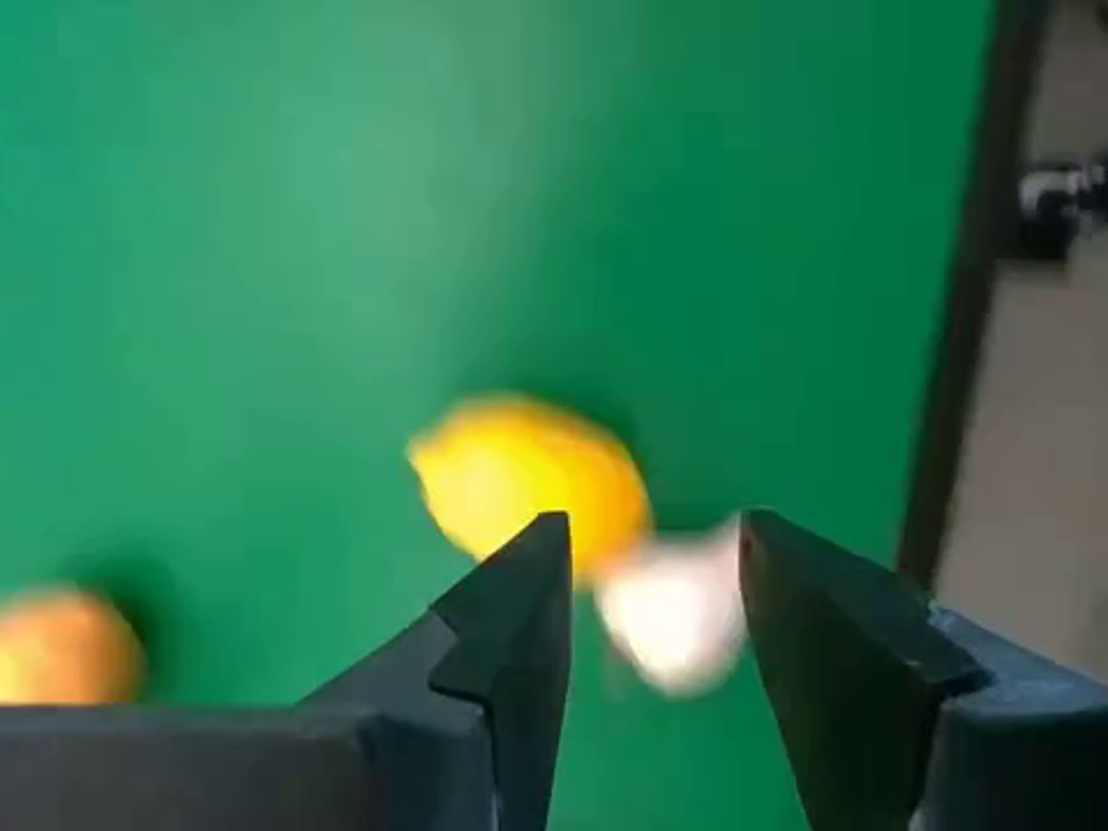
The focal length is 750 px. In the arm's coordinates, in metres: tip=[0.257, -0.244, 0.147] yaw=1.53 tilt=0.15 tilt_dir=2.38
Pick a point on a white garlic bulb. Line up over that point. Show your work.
White garlic bulb: at (672, 610)
Spot straight below the gripper: (569, 377)
Offset right in the picture ≈ 0.030 m
Offset up in the picture ≈ -0.069 m
Picture right, in the arm's axes = (cos(yaw), sin(yaw)) = (cos(1.53), sin(1.53)) = (0.041, 0.999)
Picture up, in the arm's axes = (-sin(yaw), cos(yaw)) = (-0.999, 0.041)
Move = offset right × picture right + offset up × picture up = 0.030 × (0.041, 0.999) + (-0.069) × (-0.999, 0.041) = (0.070, 0.027) m
Goal = tip + move = (0.257, -0.244) + (0.070, 0.027) = (0.327, -0.217) m
Length of the move = √(0.070² + 0.027²) = 0.075 m
Lined up to begin with (within 0.02 m)? 0.075 ≥ 0.02, so no
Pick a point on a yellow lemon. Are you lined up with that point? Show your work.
Yellow lemon: at (527, 474)
Spot straight below the gripper: (569, 377)
Offset right in the picture ≈ -0.015 m
Offset up in the picture ≈ -0.022 m
Picture right, in the arm's axes = (cos(yaw), sin(yaw)) = (cos(1.53), sin(1.53)) = (0.041, 0.999)
Picture up, in the arm's axes = (-sin(yaw), cos(yaw)) = (-0.999, 0.041)
Move = offset right × picture right + offset up × picture up = -0.015 × (0.041, 0.999) + (-0.022) × (-0.999, 0.041) = (0.021, -0.016) m
Goal = tip + move = (0.257, -0.244) + (0.021, -0.016) = (0.278, -0.260) m
Length of the move = √(0.021² + (-0.016)²) = 0.026 m
Lined up (within 0.02 m)? 0.026 ≥ 0.02, so no
